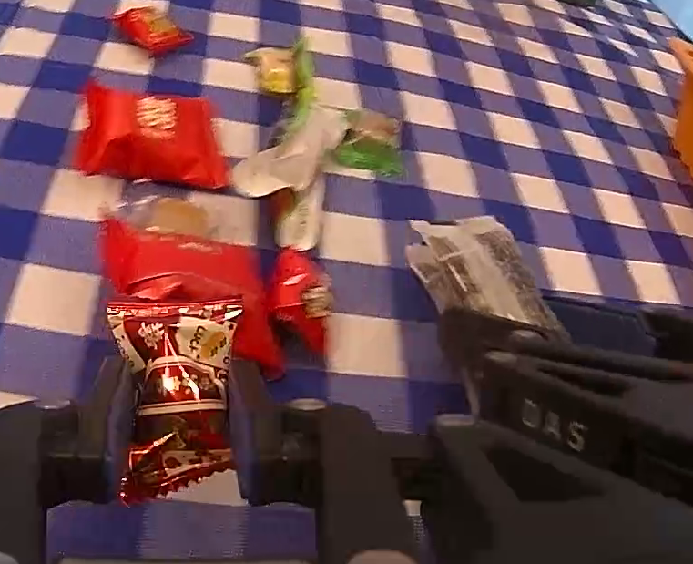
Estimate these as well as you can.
Q1. Am I right that pixel (322, 285) is closer to the camera than pixel (587, 374), or not?
Options: Yes | No
A1. No

Q2. Which one's nearer, pixel (270, 340) or pixel (56, 1)?
Options: pixel (270, 340) | pixel (56, 1)
A2. pixel (270, 340)

Q3. Is it pixel (262, 163) or pixel (622, 85) that's closer to the camera?
Options: pixel (262, 163) | pixel (622, 85)
A3. pixel (262, 163)

Q4. What depth does the camera see pixel (645, 50) at?
Options: 0.150 m | 0.288 m | 0.555 m
A4. 0.555 m

Q5. Could you tell me how far apart pixel (587, 374) and pixel (622, 85) really are?
Options: 0.401 m | 0.252 m | 0.158 m
A5. 0.401 m

